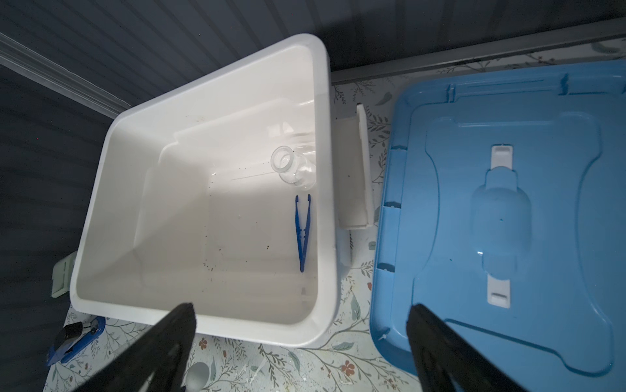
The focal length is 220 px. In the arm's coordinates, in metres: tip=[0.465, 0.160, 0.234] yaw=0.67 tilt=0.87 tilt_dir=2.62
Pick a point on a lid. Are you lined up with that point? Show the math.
Lid: at (508, 203)
Where the gripper would land if it went straight down: (330, 301)
Offset right in the image ≈ 0.160 m
Offset up in the image ≈ 0.081 m
Image right, in the arm's axes = (cos(yaw), sin(yaw)) = (cos(0.67), sin(0.67)) = (0.784, 0.621)
Image up, in the arm's axes = (-sin(yaw), cos(yaw)) = (-0.621, 0.784)
Move = offset right × image right + offset up × image up = 0.160 × (0.784, 0.621) + 0.081 × (-0.621, 0.784) = (0.075, 0.163) m
Goal = tip + move = (0.465, 0.160) + (0.075, 0.163) = (0.540, 0.323) m
Distance to move = √(0.075² + 0.163²) = 0.179 m
Lined up (within 0.02 m)? 0.179 ≥ 0.02, so no
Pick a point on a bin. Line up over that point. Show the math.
Bin: at (324, 136)
Where the gripper would land if it went straight down: (330, 301)
Offset right in the image ≈ 0.002 m
Offset up in the image ≈ 0.106 m
Image right, in the arm's axes = (cos(yaw), sin(yaw)) = (cos(0.67), sin(0.67)) = (0.784, 0.621)
Image up, in the arm's axes = (-sin(yaw), cos(yaw)) = (-0.621, 0.784)
Move = offset right × image right + offset up × image up = 0.002 × (0.784, 0.621) + 0.106 × (-0.621, 0.784) = (-0.064, 0.084) m
Goal = tip + move = (0.465, 0.160) + (-0.064, 0.084) = (0.401, 0.244) m
Distance to move = √((-0.064)² + 0.084²) = 0.106 m
Lined up before the move (within 0.02 m)? 0.106 ≥ 0.02, so no
